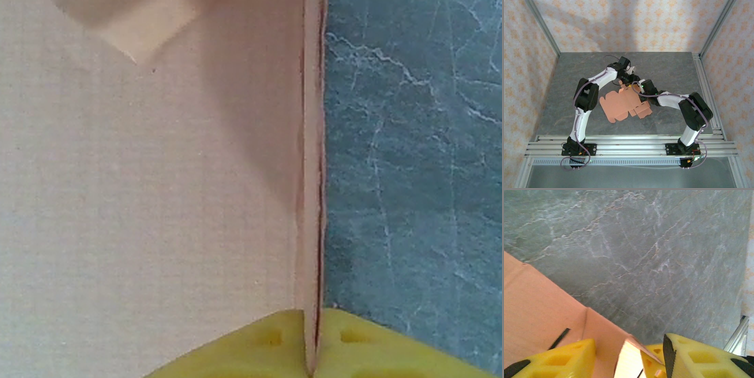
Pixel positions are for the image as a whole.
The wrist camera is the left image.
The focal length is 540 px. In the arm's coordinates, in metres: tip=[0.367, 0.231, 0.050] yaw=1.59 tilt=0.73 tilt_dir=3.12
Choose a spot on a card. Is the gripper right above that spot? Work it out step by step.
Card: pixel (75, 179)
Going straight down, the gripper lands at: (310, 323)
Error right in the image ≈ -0.055 m
Error up in the image ≈ 0.032 m
Image right, in the arm's axes = (cos(yaw), sin(yaw)) = (cos(1.59), sin(1.59)) = (-0.019, 1.000)
Image up, in the arm's axes = (-sin(yaw), cos(yaw)) = (-1.000, -0.019)
Move = error right × image right + error up × image up = -0.055 × (-0.019, 1.000) + 0.032 × (-1.000, -0.019) = (-0.031, -0.056) m
Target = tip + move = (0.367, 0.231) + (-0.031, -0.056) = (0.336, 0.175) m
Length of the move = √((-0.031)² + (-0.056)²) = 0.064 m
Lined up (within 0.02 m)? 0.064 ≥ 0.02, so no
